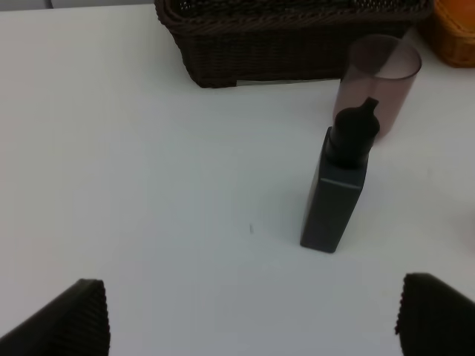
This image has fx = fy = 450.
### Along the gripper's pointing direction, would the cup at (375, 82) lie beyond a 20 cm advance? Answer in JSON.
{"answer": true}

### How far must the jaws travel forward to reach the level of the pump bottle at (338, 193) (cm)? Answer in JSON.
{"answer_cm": 20.1}

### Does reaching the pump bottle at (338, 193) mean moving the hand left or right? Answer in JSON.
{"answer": "right"}

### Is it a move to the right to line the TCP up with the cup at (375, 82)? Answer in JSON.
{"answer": true}

